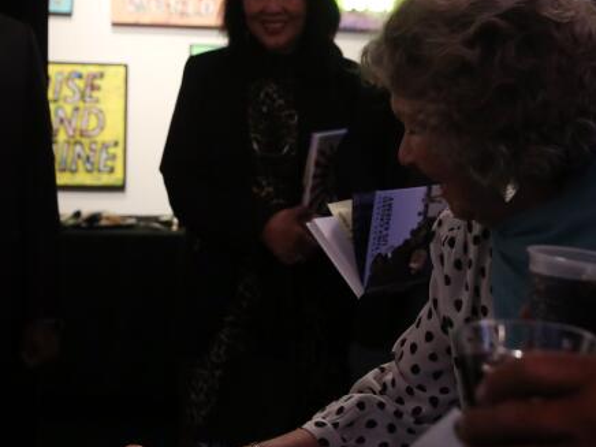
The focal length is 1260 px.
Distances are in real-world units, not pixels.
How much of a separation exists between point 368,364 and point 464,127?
8.35ft

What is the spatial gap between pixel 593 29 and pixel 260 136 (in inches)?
67.5

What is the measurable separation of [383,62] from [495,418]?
1.02 m

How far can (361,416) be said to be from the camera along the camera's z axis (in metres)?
1.96

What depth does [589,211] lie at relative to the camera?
1722mm

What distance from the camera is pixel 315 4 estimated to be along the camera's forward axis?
11.3ft

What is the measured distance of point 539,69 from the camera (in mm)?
1719

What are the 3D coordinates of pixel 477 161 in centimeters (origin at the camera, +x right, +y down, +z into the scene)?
(25, -9, 176)

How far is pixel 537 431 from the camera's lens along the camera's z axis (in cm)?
86

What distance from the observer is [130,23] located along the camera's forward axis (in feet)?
25.3

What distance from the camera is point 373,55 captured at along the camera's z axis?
73.4 inches

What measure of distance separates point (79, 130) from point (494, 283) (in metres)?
6.15

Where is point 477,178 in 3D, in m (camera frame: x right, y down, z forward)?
(0.25, -0.06, 1.77)

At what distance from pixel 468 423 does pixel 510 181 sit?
90cm

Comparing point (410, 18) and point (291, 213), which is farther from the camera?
point (291, 213)

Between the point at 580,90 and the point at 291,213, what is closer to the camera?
the point at 580,90

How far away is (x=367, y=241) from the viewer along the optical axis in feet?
7.93

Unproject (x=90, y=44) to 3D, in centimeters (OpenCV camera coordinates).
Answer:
(-127, -110, 771)

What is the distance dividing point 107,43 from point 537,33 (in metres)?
6.24

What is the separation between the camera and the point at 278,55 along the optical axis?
345 centimetres
